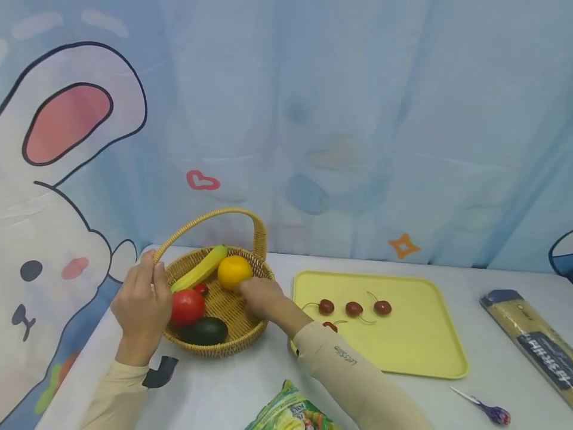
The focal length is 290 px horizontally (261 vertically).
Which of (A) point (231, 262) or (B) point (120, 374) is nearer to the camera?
(B) point (120, 374)

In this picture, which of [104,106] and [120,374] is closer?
[120,374]

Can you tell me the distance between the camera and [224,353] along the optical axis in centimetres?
53.1

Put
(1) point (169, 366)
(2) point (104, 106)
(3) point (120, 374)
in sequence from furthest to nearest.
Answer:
(2) point (104, 106)
(1) point (169, 366)
(3) point (120, 374)

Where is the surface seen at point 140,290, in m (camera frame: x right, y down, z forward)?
(-0.198, 0.114, 0.377)

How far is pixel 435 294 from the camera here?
0.67 meters

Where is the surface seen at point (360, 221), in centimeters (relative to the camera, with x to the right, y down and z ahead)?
(15.9, 1.7, 66.1)

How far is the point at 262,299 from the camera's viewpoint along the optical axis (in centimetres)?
50.4

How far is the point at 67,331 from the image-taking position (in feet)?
1.74

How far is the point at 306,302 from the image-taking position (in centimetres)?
64.1

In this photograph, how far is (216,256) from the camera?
647 millimetres

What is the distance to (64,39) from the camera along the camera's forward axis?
0.41 metres

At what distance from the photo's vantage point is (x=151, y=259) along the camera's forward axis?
0.41 m

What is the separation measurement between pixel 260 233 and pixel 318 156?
0.20m

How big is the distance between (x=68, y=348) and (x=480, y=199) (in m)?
0.83

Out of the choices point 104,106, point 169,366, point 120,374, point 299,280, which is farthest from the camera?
point 299,280

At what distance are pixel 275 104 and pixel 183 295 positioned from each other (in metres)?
0.44

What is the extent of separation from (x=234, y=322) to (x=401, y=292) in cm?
36.7

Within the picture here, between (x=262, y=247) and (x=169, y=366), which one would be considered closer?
(x=169, y=366)

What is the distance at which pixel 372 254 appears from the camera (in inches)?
29.48

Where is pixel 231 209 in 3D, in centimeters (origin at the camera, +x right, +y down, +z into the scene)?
(-9.2, -1.0, 47.6)

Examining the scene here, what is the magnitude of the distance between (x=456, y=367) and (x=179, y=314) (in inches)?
19.83

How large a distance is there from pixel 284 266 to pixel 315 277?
9.2 centimetres
